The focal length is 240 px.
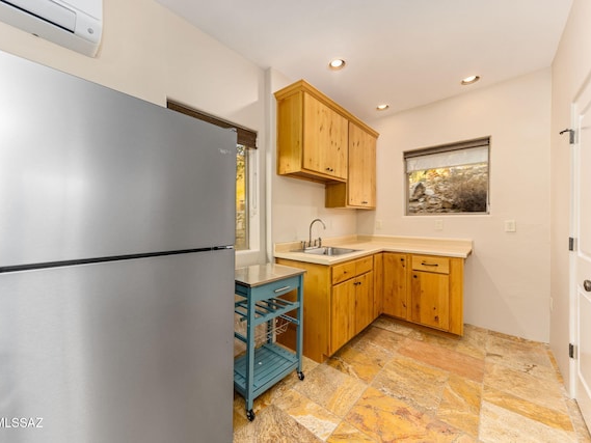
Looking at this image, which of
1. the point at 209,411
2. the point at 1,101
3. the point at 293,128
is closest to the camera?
the point at 1,101

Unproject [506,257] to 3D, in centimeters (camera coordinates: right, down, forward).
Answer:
(218, 38, 261)

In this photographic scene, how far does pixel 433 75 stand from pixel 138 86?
261 centimetres

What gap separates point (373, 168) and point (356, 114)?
30.1 inches

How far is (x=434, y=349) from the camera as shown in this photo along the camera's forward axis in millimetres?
2333

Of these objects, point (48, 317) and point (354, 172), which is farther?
point (354, 172)

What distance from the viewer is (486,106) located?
268cm

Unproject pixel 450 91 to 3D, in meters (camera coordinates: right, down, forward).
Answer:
(1.70, -1.44, 2.75)

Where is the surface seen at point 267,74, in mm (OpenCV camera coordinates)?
(-280, -1414, 2293)

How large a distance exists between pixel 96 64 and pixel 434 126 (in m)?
3.29

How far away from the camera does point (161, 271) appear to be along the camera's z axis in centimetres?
85

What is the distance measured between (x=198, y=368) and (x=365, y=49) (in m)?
2.52

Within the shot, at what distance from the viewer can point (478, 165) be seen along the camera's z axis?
2.82 metres

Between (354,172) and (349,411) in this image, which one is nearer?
(349,411)

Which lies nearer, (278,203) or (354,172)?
(278,203)

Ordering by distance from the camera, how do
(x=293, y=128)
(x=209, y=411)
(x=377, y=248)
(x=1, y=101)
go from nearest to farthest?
(x=1, y=101) → (x=209, y=411) → (x=293, y=128) → (x=377, y=248)

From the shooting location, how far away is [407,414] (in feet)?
5.09

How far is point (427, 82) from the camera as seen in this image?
2.56 meters

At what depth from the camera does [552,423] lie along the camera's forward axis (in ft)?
4.92

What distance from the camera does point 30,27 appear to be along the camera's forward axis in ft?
3.59

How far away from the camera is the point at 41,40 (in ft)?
3.82

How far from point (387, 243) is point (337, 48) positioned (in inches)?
91.3

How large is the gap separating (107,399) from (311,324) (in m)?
1.60
